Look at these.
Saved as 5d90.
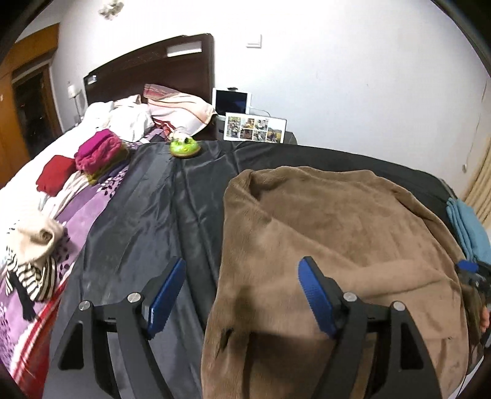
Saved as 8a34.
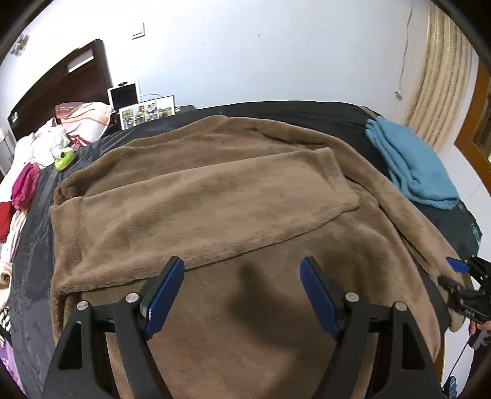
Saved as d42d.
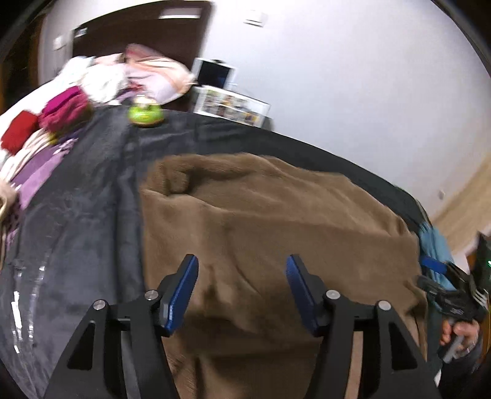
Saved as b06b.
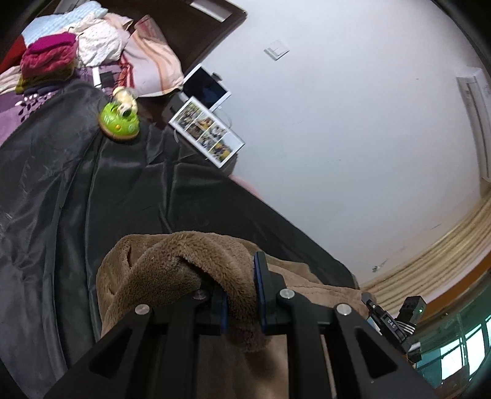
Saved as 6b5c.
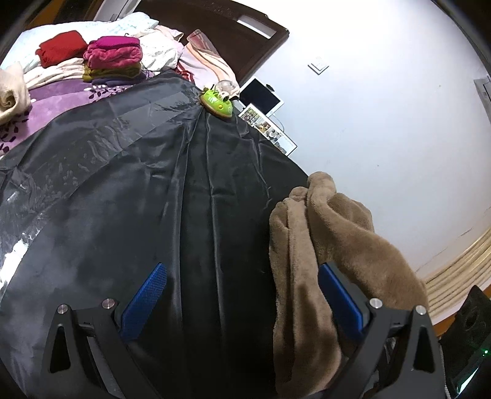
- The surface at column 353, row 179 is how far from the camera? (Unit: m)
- 0.948 meters
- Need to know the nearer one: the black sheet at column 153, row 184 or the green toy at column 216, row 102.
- the black sheet
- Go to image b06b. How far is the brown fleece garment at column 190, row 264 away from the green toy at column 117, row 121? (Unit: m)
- 0.235 meters
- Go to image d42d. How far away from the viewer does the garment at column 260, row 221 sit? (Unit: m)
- 0.205 meters
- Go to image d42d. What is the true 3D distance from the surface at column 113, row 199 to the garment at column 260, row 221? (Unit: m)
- 0.189 meters
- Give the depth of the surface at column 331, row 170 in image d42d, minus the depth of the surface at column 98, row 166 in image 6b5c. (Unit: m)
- 0.279 meters
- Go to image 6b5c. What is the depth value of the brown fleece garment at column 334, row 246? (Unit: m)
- 0.144 meters
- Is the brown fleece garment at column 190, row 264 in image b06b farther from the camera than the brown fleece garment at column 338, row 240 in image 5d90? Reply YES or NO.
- NO
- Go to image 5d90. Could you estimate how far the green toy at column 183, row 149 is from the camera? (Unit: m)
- 0.406 meters
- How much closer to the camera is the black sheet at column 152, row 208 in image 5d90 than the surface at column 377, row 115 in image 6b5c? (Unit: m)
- 0.419 meters
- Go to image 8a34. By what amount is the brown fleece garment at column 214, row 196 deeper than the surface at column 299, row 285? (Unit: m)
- 0.057 meters
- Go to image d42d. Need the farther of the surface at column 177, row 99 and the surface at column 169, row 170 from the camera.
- the surface at column 177, row 99
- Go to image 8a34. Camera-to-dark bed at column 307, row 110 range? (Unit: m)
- 0.471 meters
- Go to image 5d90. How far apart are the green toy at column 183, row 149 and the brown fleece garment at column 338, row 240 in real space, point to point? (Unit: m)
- 0.365 meters
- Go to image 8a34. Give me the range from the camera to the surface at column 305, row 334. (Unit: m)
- 0.139 meters
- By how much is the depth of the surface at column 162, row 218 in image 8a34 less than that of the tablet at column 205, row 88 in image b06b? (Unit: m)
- 0.469 meters
